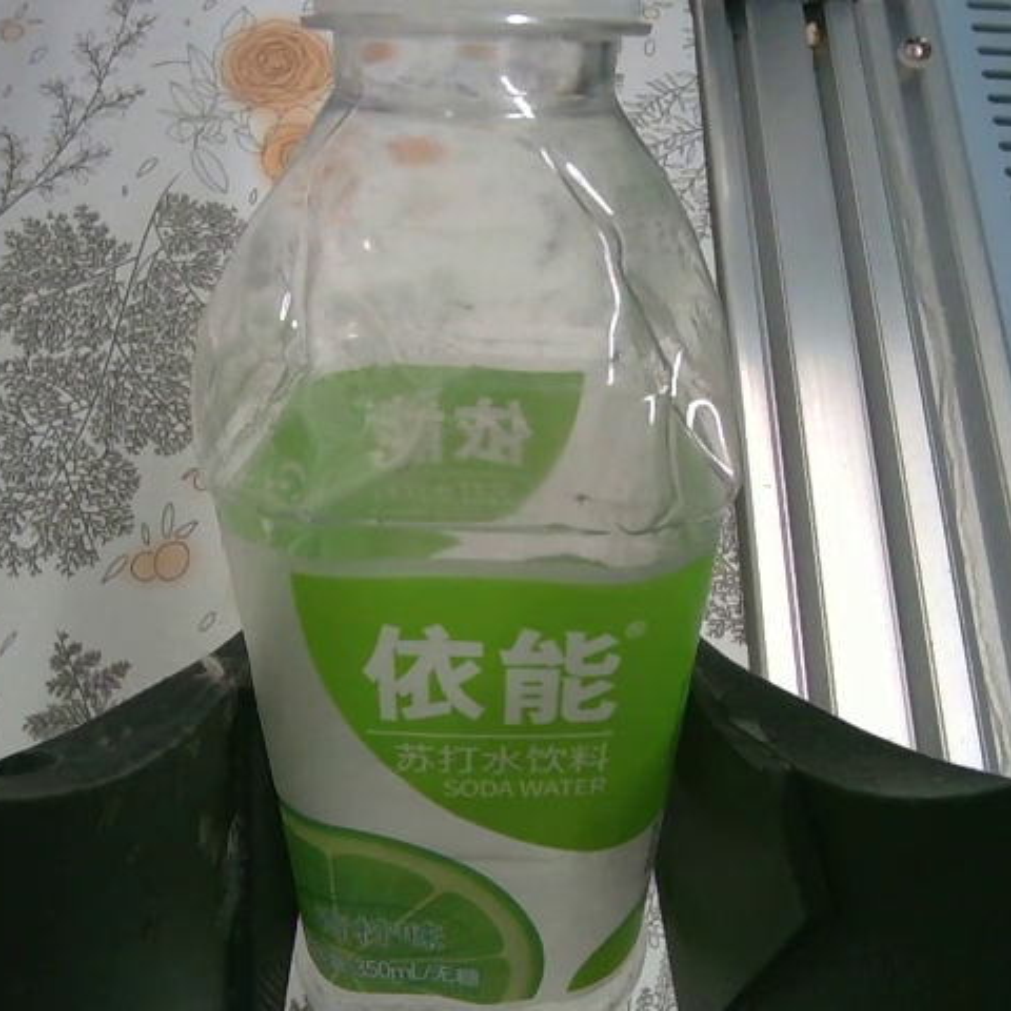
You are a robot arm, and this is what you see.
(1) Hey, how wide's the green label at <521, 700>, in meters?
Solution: 0.037m
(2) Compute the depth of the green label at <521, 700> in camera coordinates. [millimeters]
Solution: 84mm
